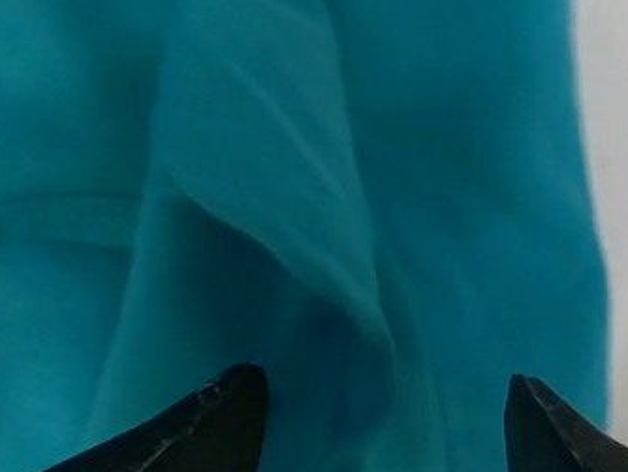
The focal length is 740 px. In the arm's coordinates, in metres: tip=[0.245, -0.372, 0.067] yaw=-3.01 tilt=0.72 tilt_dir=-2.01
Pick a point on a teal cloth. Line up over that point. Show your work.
Teal cloth: at (168, 115)
Where the gripper would land: (355, 363)
Offset right in the image: about -0.033 m
Offset up in the image: about 0.054 m
Image right, in the arm's axes = (cos(yaw), sin(yaw)) = (cos(-3.01), sin(-3.01)) = (-0.991, -0.131)
Image up, in the arm's axes = (-sin(yaw), cos(yaw)) = (0.131, -0.991)
Move = offset right * image right + offset up * image up = -0.033 * (-0.991, -0.131) + 0.054 * (0.131, -0.991) = (0.040, -0.049) m
Target = tip + move = (0.245, -0.372) + (0.040, -0.049) = (0.285, -0.421) m
Distance to move = sqrt(0.040^2 + (-0.049)^2) = 0.063 m
Lined up before the move (within 0.02 m)? 0.063 >= 0.02, so no
